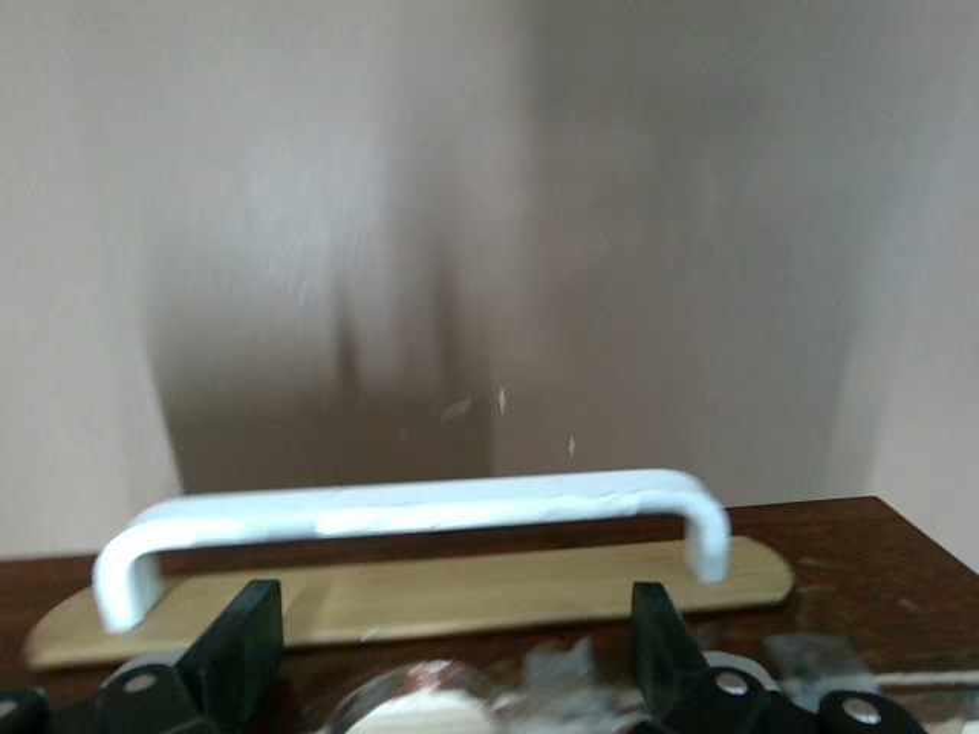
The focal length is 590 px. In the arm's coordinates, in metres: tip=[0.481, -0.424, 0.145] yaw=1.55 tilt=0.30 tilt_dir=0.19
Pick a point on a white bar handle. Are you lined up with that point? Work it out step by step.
White bar handle: at (202, 520)
Spot straight below the gripper: (456, 597)
Error right in the image ≈ -0.063 m
Error up in the image ≈ 0.031 m
Image right, in the arm's axes = (cos(yaw), sin(yaw)) = (cos(1.55), sin(1.55)) = (0.021, 1.000)
Image up, in the arm's axes = (-sin(yaw), cos(yaw)) = (-1.000, 0.021)
Move = error right * image right + error up * image up = -0.063 * (0.021, 1.000) + 0.031 * (-1.000, 0.021) = (-0.032, -0.062) m
Target = tip + move = (0.481, -0.424) + (-0.032, -0.062) = (0.449, -0.486) m
Length of the move = sqrt((-0.032)^2 + (-0.062)^2) = 0.070 m
Lined up (within 0.02 m)? 0.070 >= 0.02, so no
